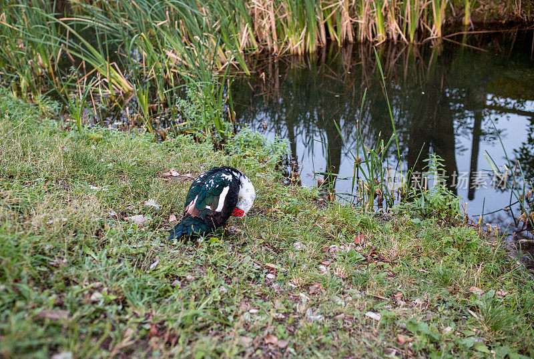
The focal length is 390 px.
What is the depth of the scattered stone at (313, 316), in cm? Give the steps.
Endpoints: (306, 310), (322, 320)
Physical size ~ 10.9 cm
Size in the image = sqrt((322 - 306)**2 + (320 - 310)**2) = 19 px
Distance from the camera = focal length * physical size / size in the image = 390 * 10.9 / 19 = 223.7 cm
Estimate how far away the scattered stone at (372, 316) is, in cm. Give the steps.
Endpoints: (365, 312), (380, 318)
Physical size ~ 9.8 cm
Size in the image = sqrt((380 - 365)**2 + (318 - 312)**2) = 16 px
Distance from the camera = focal length * physical size / size in the image = 390 * 9.8 / 16 = 238.9 cm
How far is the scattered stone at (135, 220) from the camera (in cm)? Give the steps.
Endpoints: (125, 220), (145, 218)
Physical size ~ 15.5 cm
Size in the image = sqrt((145 - 125)**2 + (220 - 218)**2) = 20 px
Distance from the camera = focal length * physical size / size in the image = 390 * 15.5 / 20 = 302.2 cm
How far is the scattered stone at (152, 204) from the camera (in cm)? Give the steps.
Endpoints: (144, 202), (159, 206)
Physical size ~ 13.2 cm
Size in the image = sqrt((159 - 144)**2 + (206 - 202)**2) = 16 px
Distance from the camera = focal length * physical size / size in the image = 390 * 13.2 / 16 = 321.8 cm
